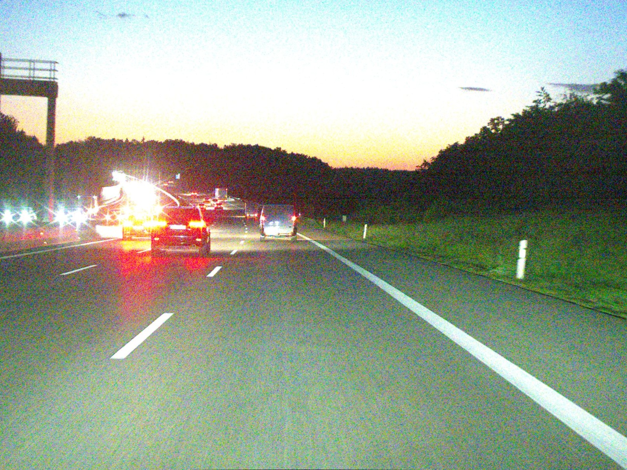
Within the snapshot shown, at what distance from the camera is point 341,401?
35.2 feet

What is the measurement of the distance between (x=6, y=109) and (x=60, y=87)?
330 centimetres

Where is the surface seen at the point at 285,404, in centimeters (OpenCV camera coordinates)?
(-23, 133, 1067)

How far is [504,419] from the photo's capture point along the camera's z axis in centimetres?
999

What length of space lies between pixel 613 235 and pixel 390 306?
66.9ft

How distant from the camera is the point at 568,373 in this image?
12956mm

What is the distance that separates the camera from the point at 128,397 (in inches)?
426

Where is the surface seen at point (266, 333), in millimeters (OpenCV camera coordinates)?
(-591, 1224, 16837)

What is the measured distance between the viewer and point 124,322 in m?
18.0

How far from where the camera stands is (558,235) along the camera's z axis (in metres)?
46.3

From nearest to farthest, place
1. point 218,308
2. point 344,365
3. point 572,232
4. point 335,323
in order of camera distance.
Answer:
point 344,365 < point 335,323 < point 218,308 < point 572,232

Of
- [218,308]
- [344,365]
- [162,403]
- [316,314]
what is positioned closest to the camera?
[162,403]

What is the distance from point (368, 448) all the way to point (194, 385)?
335cm

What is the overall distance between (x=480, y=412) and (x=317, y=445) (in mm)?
2079

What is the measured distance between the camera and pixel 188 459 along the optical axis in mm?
8280

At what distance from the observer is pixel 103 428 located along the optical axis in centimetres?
932

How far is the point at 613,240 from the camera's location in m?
39.9

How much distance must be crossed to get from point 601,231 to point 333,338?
27401 mm

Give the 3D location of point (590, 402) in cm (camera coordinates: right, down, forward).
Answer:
(226, 136, 1100)

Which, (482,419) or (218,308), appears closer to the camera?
(482,419)

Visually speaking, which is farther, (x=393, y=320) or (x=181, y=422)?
(x=393, y=320)

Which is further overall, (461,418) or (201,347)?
(201,347)

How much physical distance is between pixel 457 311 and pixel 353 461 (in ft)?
42.4
